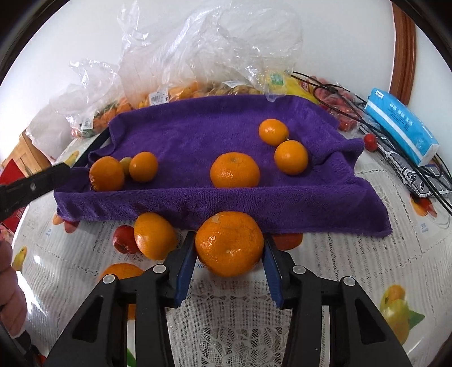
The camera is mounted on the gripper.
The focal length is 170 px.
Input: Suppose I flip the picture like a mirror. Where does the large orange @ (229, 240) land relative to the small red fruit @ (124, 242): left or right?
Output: left
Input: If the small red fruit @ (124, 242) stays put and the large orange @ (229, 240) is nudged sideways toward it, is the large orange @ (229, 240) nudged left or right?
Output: left
